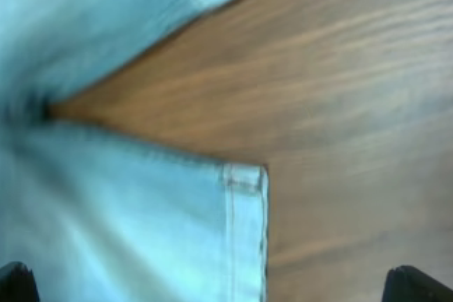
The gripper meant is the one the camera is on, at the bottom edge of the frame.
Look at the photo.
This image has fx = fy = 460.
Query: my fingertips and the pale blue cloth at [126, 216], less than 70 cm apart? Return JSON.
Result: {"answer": true}
